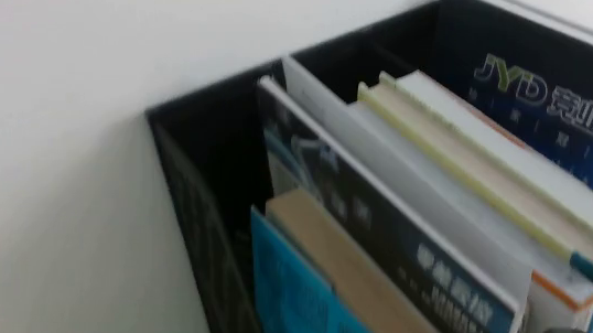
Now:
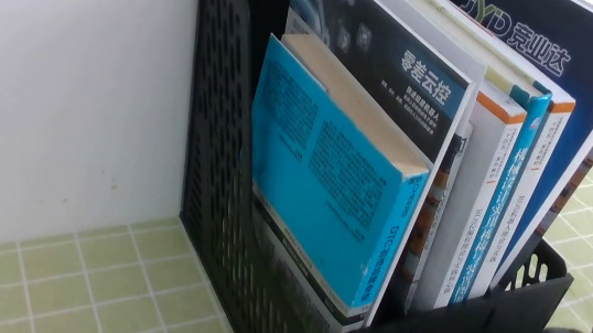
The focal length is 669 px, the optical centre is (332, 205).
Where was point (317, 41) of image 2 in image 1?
[310, 199]
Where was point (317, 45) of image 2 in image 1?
[312, 206]
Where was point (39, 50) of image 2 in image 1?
[2, 275]
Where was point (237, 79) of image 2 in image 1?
[229, 264]
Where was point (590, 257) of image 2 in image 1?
out of view
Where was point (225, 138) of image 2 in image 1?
[235, 311]
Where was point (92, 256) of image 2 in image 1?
out of view
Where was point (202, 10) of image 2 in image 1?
[170, 175]
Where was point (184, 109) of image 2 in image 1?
[184, 262]
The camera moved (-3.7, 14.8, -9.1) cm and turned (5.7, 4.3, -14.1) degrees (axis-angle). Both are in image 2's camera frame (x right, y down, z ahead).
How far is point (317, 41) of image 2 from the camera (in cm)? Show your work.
Same point in image 1: (310, 199)
Lens distortion: small
With the camera's turn undone = (310, 199) rotated by (-5.7, -4.3, 14.1) degrees = (254, 254)
Disparity in y = 254 − 41 = 213 px
Pixels from centre = 254 − 205 = 49 px
Depth = (focal length × move down − pixels from centre × move ahead) / disparity = (669 × 14.8 − 49 × (-9.1)) / 213 = (9901.2 − (-445.9)) / 213 = 10347.1 / 213 = 48.6 cm
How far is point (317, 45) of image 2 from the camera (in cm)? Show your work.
Same point in image 1: (312, 206)
Lens distortion: small
With the camera's turn undone = (312, 206) rotated by (-5.7, -4.3, 14.1) degrees = (254, 261)
Disparity in y = 261 − 45 = 216 px
Pixels from centre = 261 − 205 = 56 px
Depth = (focal length × move down − pixels from centre × move ahead) / disparity = (669 × 14.8 − 56 × (-9.1)) / 216 = (9901.2 − (-509.6)) / 216 = 10410.8 / 216 = 48.2 cm
